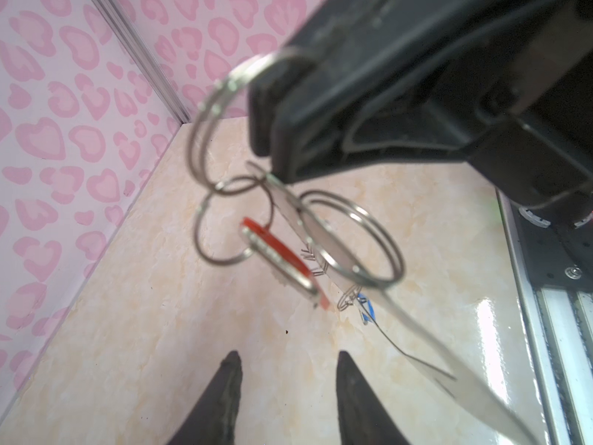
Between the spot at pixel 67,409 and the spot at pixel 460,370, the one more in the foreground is the spot at pixel 460,370.
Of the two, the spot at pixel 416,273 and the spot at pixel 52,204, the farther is the spot at pixel 52,204.
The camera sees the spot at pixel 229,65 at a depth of 23.8 in.
